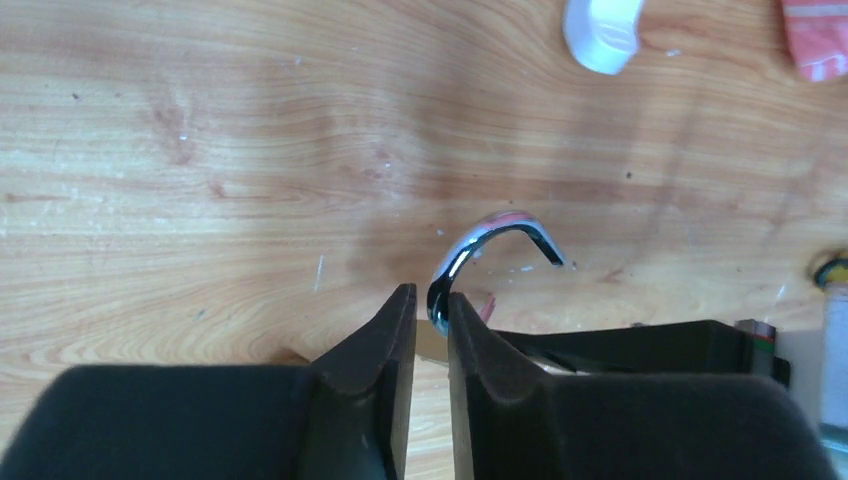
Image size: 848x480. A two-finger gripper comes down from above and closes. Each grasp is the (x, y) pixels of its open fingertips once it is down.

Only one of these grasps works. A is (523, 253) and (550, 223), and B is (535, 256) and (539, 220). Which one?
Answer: A

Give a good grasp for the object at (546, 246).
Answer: [[518, 256], [553, 217]]

